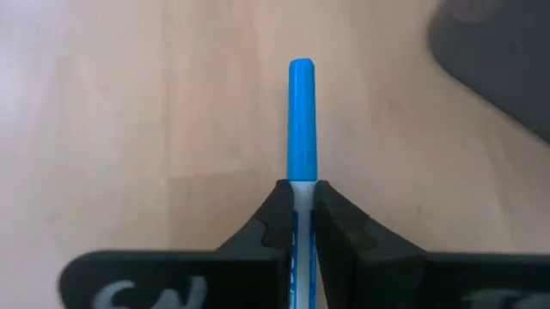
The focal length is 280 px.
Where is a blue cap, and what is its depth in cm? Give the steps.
Pixel: (301, 112)
Edges: (288, 119), (315, 119)
Apparent size = 315 - 288 = 27 px
Physical size ~ 1.1 cm
Distance from the camera = focal length * physical size / apparent size = 280 * 1.1 / 27 = 11.4 cm
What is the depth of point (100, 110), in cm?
13.2
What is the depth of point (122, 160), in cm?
12.7
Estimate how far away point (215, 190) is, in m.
0.12
